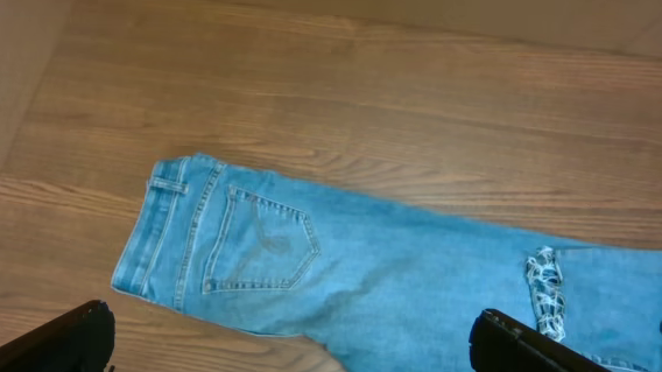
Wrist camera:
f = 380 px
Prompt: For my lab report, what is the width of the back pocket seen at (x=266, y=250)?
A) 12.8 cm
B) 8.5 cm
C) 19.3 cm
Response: A

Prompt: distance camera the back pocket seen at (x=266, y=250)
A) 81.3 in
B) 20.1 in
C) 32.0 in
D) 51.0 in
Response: B

